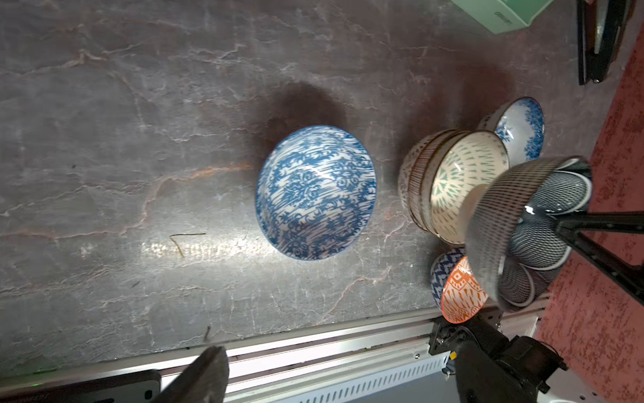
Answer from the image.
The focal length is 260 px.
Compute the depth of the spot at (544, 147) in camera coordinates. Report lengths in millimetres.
Relative to the camera, the spot at (544, 147) sits at a depth of 455 mm.

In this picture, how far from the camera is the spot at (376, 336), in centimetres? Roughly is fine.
Measured from the camera, the spot at (376, 336) is 40 cm away.

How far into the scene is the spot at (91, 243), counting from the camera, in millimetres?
The spot at (91, 243) appears at a camera distance of 231 mm.

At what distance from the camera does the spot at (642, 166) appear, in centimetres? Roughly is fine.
The spot at (642, 166) sits 50 cm from the camera.

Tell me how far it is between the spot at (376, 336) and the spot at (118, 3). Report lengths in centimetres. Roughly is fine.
The distance from the spot at (376, 336) to the spot at (118, 3) is 45 cm.

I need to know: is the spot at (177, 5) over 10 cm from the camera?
yes

